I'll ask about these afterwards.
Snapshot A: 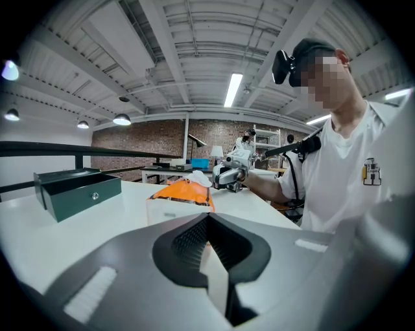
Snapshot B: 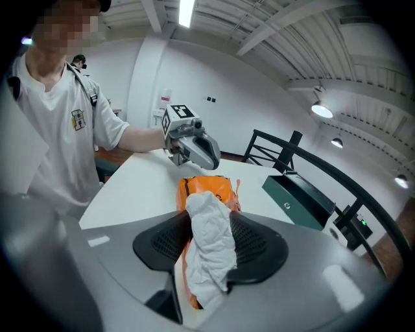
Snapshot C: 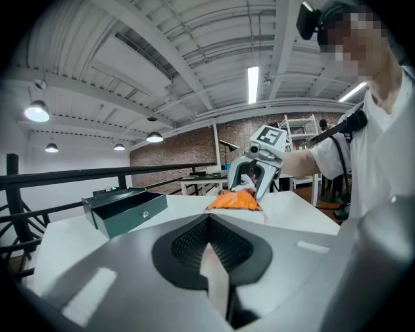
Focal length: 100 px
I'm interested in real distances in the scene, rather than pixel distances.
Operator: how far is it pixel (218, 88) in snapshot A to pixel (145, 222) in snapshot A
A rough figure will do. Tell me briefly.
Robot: Estimated: 3.2 m.
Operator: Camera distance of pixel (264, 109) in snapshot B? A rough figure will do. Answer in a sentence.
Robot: Pixel (264, 109) in snapshot B sits about 2.4 m away.
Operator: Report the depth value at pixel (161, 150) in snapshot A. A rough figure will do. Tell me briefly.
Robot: Roughly 3.3 m from the viewpoint.
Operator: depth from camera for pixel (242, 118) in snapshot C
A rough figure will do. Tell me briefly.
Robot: Looks like 3.1 m.
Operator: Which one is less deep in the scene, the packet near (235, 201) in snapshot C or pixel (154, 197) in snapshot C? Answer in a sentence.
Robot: The packet near (235, 201) in snapshot C is nearer.
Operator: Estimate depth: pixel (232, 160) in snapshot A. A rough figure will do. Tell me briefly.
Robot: 0.3 m.
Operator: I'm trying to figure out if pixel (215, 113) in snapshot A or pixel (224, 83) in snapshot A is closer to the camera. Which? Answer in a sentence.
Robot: Pixel (224, 83) in snapshot A is closest.
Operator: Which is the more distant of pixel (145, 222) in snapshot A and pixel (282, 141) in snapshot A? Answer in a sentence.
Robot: I think pixel (282, 141) in snapshot A.
